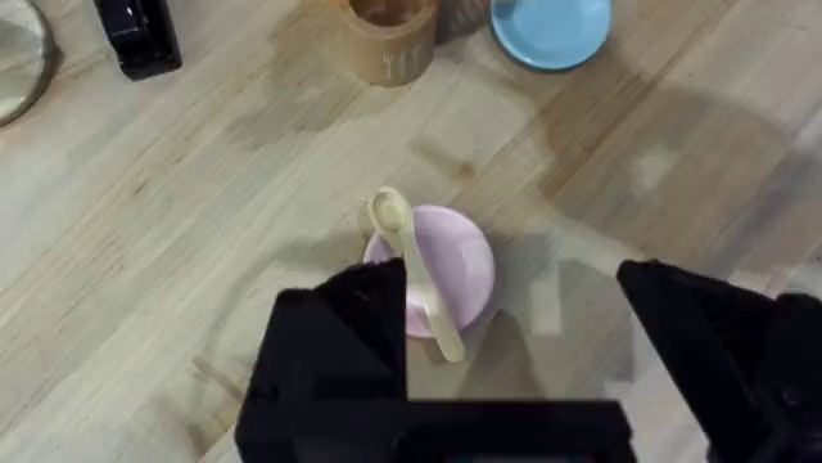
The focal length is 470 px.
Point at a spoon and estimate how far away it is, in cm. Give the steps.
Pixel: (389, 207)
Endpoints: (378, 191), (465, 352)
Size in the image = √((465 − 378)² + (352 − 191)²) = 183 px
Physical size ≈ 10.8 cm
Distance = focal length × physical size / size in the image = 470 × 10.8 / 183 = 27.7 cm
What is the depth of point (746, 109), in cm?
31.5
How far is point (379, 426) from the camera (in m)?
0.11
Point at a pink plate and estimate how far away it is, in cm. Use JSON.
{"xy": [455, 250], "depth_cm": 29.0}
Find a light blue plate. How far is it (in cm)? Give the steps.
Pixel: (552, 31)
Endpoints: (496, 34), (606, 34)
Size in the image = 606 − 496 = 110 px
Physical size ≈ 7.3 cm
Distance = focal length × physical size / size in the image = 470 × 7.3 / 110 = 31.2 cm
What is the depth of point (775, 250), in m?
0.30
